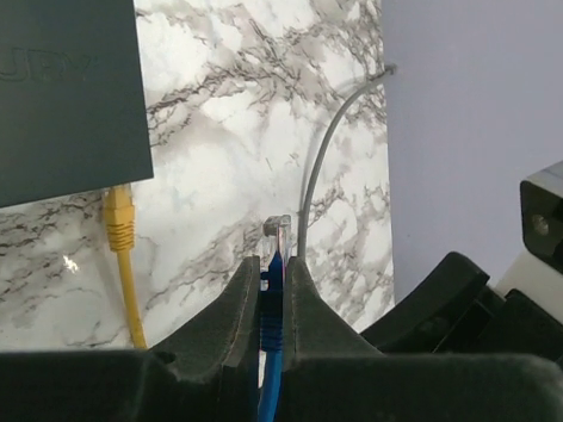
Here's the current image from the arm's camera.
What's the as-the-crow-flies distance from the surface at (497, 60) to the surface at (181, 305)?
0.491 m
Compute the norm of the vector from the surface at (331, 73) to the surface at (334, 120).
0.058 m
Compute the depth of the surface at (497, 60) in camera coordinates.
0.561 m
Depth comparison between the surface at (156, 117) and the surface at (60, 1): which is farther?
the surface at (156, 117)
is the surface at (334, 120) nearer to camera compared to the surface at (181, 305)
nope
